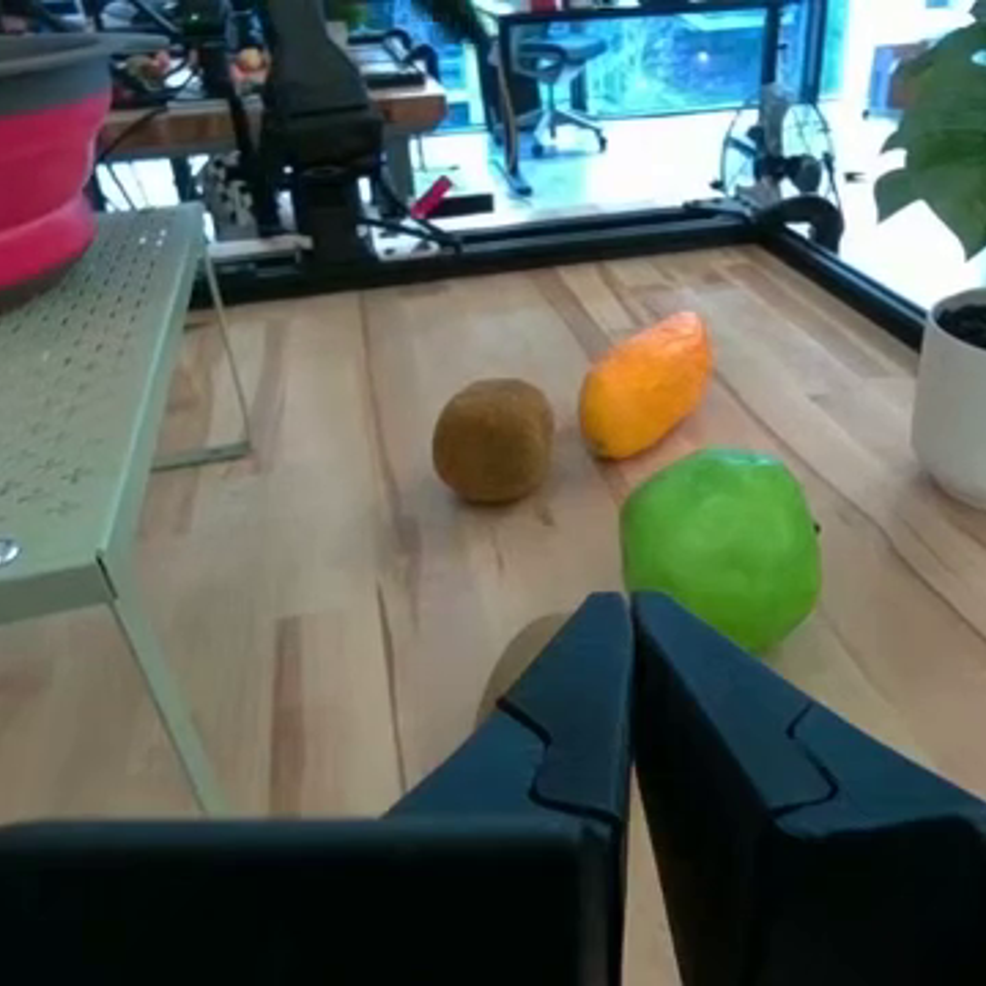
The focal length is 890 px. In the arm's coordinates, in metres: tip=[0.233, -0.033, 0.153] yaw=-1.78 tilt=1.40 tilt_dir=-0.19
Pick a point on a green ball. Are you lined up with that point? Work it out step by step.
Green ball: pixel (721, 551)
Going straight down, the gripper lands: below the picture
Error right in the picture ~ 0.037 m
Error up in the picture ~ 0.170 m
Picture right, in the arm's axes = (cos(yaw), sin(yaw)) = (cos(-1.78), sin(-1.78)) = (-0.208, -0.978)
Picture up, in the arm's axes = (-sin(yaw), cos(yaw)) = (0.978, -0.208)
Move = error right * picture right + error up * picture up = 0.037 * (-0.208, -0.978) + 0.170 * (0.978, -0.208) = (0.159, -0.072) m
Target = tip + move = (0.233, -0.033) + (0.159, -0.072) = (0.392, -0.105) m
Distance to move = sqrt(0.159**2 + (-0.072)**2) = 0.175 m
Lined up (within 0.02 m)? 0.175 >= 0.02, so no
